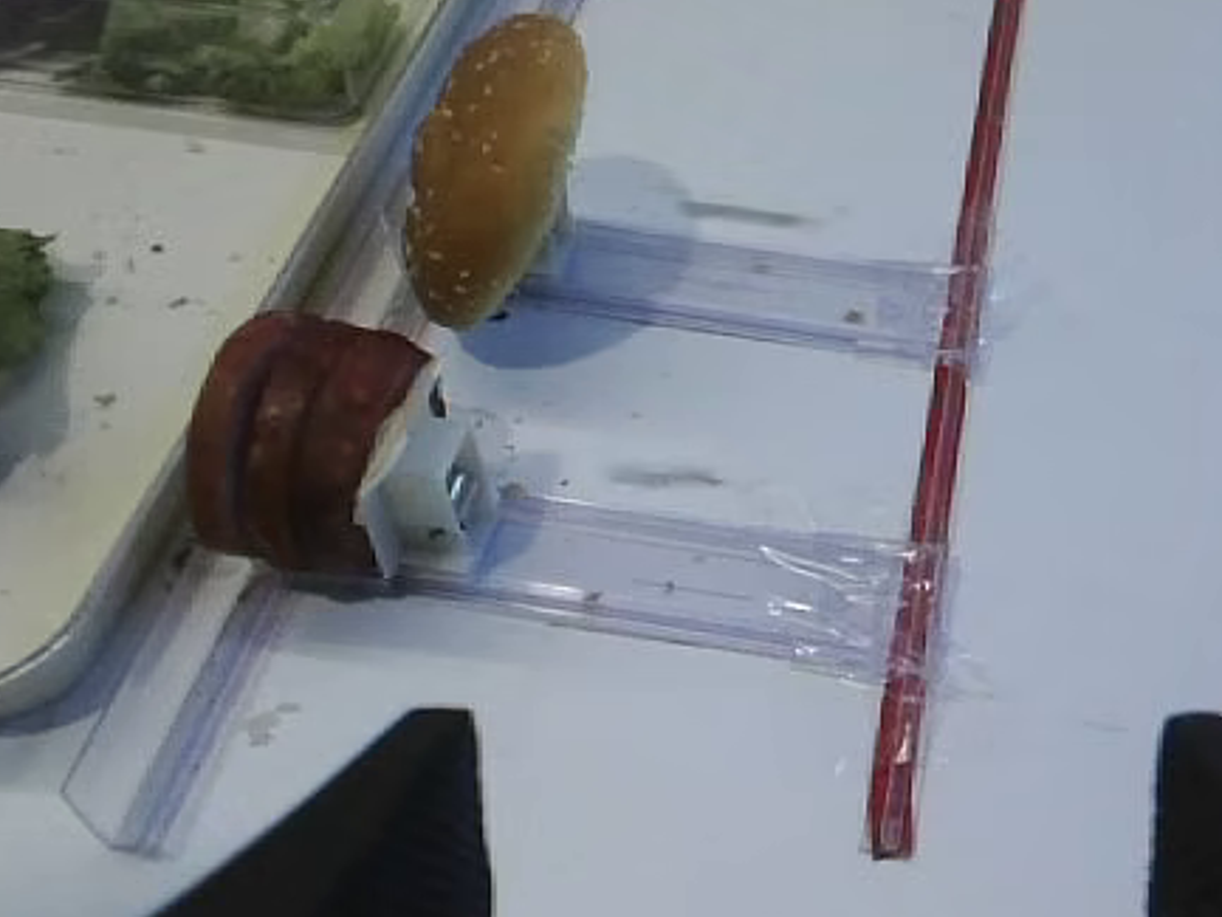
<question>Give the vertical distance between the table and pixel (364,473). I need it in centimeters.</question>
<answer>Its height is 4.8 centimetres.</answer>
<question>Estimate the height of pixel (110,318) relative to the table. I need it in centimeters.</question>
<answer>Its height is 0.0 centimetres.</answer>
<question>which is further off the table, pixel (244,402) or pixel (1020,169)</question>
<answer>It's pixel (244,402).</answer>
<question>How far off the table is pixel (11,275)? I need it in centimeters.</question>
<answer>Its height is 2.3 centimetres.</answer>
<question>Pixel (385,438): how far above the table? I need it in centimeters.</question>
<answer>Its height is 5.3 centimetres.</answer>
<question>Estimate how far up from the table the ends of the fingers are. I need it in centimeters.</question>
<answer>The tips are 19.7 centimetres up.</answer>
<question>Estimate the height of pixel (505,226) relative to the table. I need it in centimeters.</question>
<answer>It's 6.1 centimetres up.</answer>
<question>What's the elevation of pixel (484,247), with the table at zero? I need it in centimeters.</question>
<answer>Its height is 5.6 centimetres.</answer>
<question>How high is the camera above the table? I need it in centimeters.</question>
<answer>The camera is at 31.0 centimetres.</answer>
